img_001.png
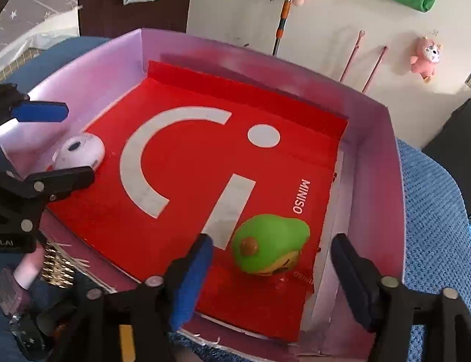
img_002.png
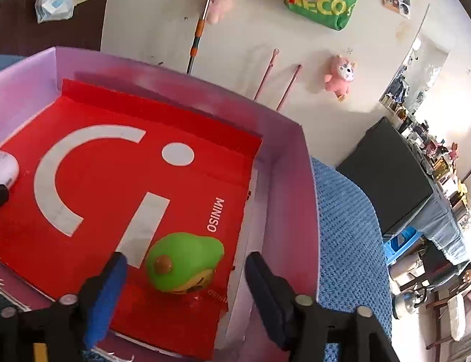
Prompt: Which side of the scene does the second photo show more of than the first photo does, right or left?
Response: Right.

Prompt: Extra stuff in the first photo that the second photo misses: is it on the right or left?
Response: Left.

